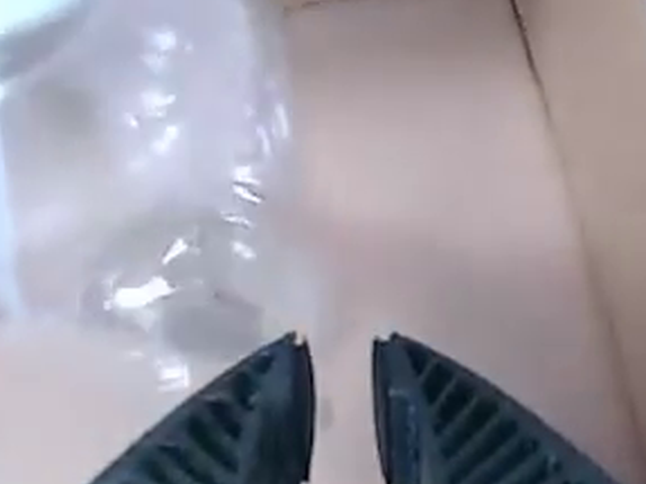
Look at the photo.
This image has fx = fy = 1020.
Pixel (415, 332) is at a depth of 165mm.
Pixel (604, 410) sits 160mm from the camera.
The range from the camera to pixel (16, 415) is 165mm.
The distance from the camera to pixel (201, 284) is 165mm.
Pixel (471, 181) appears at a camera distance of 169mm.
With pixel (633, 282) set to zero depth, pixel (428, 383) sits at -31mm.
